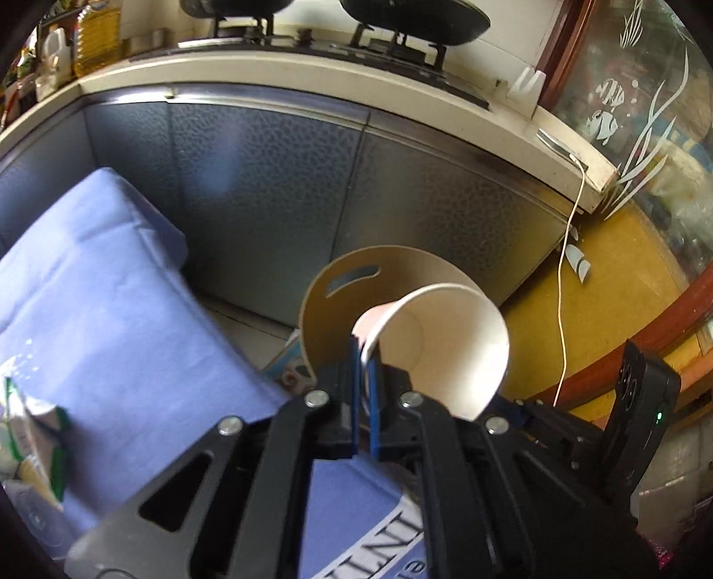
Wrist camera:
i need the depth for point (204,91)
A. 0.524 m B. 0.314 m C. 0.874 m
B. 0.314 m

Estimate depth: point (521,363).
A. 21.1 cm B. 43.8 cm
B. 43.8 cm

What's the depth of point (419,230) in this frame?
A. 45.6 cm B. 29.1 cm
A. 45.6 cm

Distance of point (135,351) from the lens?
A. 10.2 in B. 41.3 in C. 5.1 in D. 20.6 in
C. 5.1 in

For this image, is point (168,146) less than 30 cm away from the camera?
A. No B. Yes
A. No

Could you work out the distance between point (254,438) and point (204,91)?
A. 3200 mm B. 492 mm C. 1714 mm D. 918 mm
B. 492 mm

